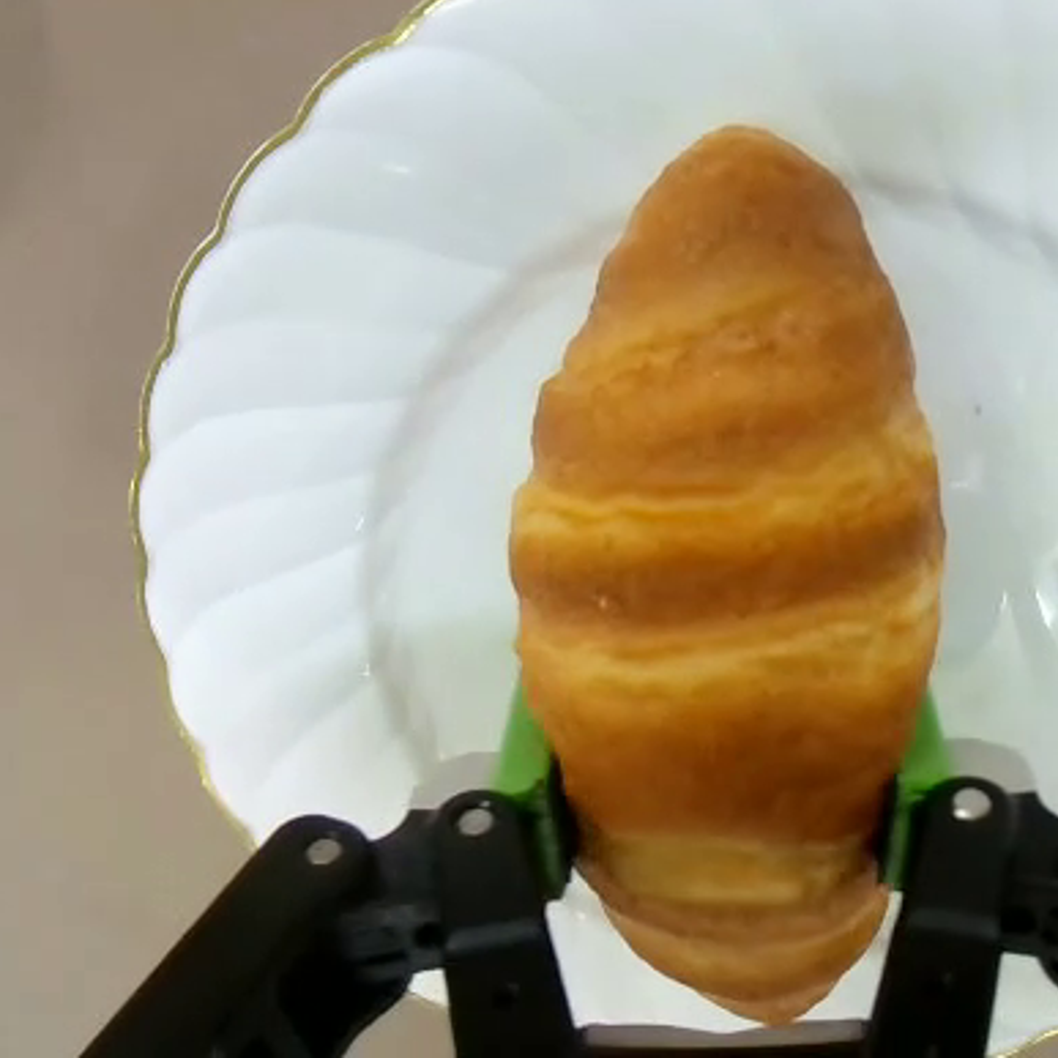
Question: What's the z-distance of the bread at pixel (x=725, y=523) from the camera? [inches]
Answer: approx. 4.4 in

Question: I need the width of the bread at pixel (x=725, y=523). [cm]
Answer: approx. 5.3 cm

